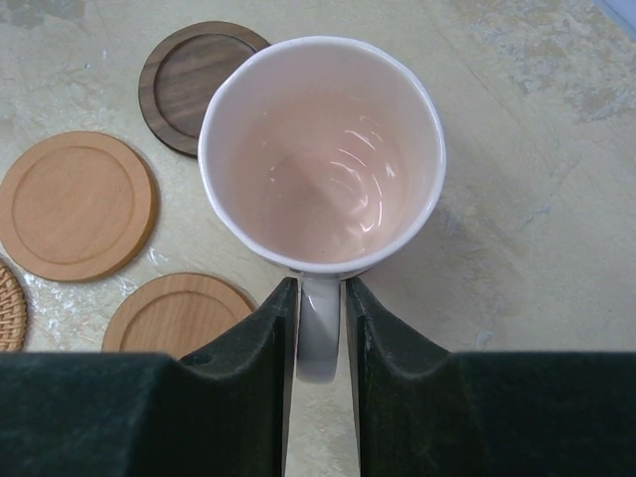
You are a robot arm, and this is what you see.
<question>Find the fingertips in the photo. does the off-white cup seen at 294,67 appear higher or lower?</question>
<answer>Higher.</answer>
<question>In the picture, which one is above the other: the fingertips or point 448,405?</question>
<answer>The fingertips.</answer>
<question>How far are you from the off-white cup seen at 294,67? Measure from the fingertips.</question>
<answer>8.4 centimetres.</answer>
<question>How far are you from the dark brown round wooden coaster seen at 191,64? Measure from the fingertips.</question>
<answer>17.5 centimetres.</answer>
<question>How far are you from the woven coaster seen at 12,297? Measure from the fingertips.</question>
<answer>18.6 centimetres.</answer>
